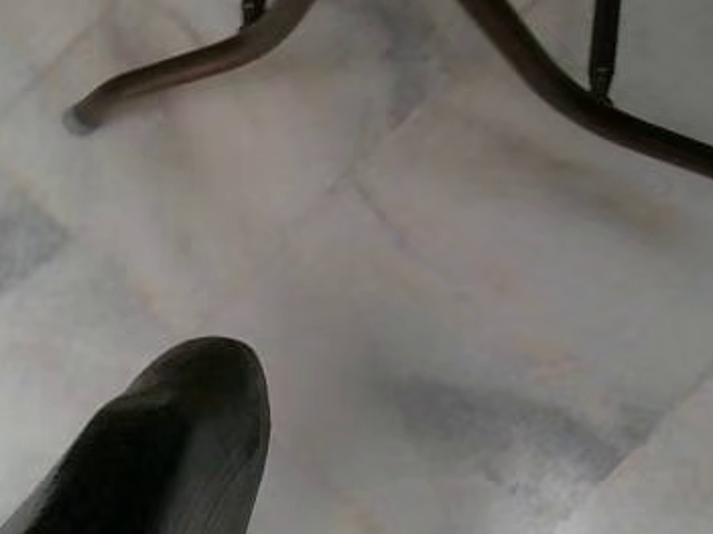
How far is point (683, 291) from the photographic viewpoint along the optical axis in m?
0.649

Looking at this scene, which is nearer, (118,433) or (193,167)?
(118,433)

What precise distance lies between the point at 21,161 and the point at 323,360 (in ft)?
1.097

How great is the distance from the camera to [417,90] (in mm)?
712

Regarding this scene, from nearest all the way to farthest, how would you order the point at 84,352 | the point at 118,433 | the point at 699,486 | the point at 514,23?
1. the point at 118,433
2. the point at 514,23
3. the point at 699,486
4. the point at 84,352

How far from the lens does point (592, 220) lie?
2.198 ft

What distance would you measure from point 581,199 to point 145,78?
381mm

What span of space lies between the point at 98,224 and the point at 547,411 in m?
0.413

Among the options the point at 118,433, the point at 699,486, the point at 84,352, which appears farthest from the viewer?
the point at 84,352

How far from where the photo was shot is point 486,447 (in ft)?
2.095

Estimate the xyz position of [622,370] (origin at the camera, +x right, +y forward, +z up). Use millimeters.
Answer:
(211, 640, -82)

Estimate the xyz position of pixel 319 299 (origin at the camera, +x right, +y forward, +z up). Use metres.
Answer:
(-0.030, 0.682, -0.028)

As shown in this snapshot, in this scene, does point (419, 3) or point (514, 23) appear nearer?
point (514, 23)

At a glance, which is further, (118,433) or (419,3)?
(419,3)

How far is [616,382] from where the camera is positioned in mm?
638

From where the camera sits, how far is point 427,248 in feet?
2.233

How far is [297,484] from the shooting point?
0.651 m

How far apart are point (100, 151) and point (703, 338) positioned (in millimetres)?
537

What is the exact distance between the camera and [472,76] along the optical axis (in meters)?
0.707

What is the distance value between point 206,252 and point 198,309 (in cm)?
4.9

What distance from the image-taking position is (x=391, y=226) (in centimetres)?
68.9

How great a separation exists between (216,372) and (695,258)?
2.094 ft

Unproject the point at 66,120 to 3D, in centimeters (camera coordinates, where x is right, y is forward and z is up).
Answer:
(-26.2, 75.9, 13.1)
